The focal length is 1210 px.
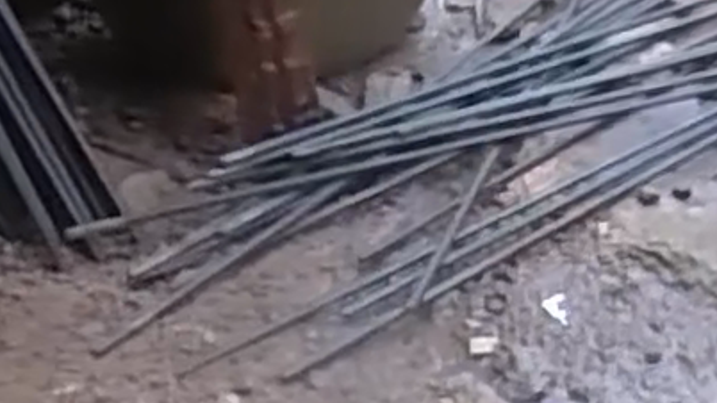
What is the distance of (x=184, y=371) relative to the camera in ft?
3.312

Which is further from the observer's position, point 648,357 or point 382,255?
point 382,255

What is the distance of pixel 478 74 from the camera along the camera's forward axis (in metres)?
1.312

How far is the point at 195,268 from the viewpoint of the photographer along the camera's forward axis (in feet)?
3.636

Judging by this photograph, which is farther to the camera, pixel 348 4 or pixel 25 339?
pixel 348 4

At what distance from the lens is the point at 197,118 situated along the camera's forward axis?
130.6cm

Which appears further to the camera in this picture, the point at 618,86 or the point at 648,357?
the point at 618,86

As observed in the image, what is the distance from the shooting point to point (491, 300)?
1.043 m

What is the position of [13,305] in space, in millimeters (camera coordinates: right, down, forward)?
(-302, 92, 1102)

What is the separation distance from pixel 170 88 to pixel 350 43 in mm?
228

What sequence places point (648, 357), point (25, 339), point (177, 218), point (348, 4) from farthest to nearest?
point (348, 4), point (177, 218), point (25, 339), point (648, 357)

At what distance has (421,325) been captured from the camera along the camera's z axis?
103.0 centimetres

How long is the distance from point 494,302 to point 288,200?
23.3 cm

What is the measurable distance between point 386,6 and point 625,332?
0.505 metres

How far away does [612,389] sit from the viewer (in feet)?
3.099

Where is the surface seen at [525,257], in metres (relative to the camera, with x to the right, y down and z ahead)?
(0.150, 0.051, 1.075)

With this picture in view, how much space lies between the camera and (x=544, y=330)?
39.41 inches

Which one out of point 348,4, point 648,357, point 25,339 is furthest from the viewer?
point 348,4

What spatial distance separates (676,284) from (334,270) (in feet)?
1.007

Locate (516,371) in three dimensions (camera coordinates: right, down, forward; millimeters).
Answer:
(128, 138, 970)

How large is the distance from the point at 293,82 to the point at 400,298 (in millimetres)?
251

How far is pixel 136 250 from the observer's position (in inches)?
45.49

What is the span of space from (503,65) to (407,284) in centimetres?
35.1
